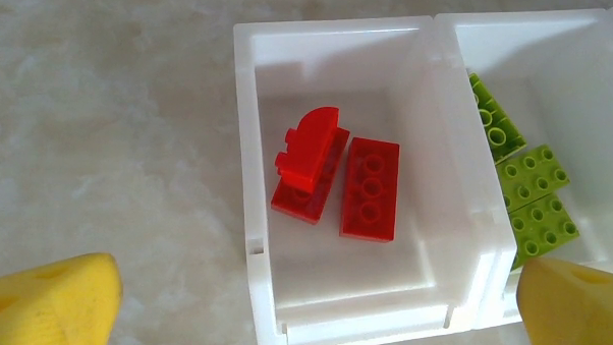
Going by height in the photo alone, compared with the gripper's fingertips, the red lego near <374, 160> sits higher.
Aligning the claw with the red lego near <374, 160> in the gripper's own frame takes 3.6 cm to the right and 6.2 cm down.
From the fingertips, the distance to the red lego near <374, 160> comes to 17.7 cm.
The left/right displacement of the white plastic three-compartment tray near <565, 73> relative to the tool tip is 17.1 cm to the right.
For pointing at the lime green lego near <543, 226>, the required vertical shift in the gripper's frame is down.
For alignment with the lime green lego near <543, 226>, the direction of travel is right.
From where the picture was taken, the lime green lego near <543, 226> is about 26.1 cm away.
